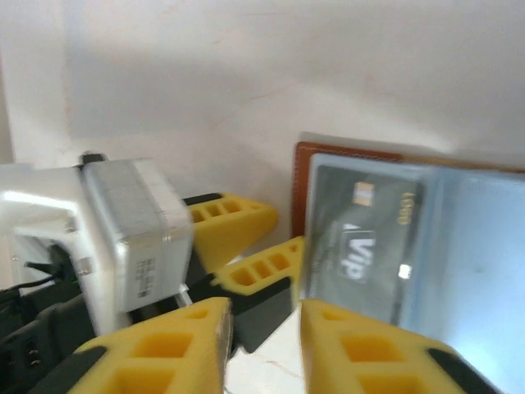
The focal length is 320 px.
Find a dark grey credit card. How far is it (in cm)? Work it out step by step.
Location: (365, 213)
Opposite edges: (310, 235), (410, 252)
Size in the image = sqrt((410 - 310)**2 + (252 - 235)**2) = 101 px
True size ~ 5.3 cm
Distance from the camera = focal length * true size / size in the image = 320 * 5.3 / 101 = 16.8 cm
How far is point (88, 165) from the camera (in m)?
0.112
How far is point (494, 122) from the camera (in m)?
0.131
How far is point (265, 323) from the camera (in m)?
0.164
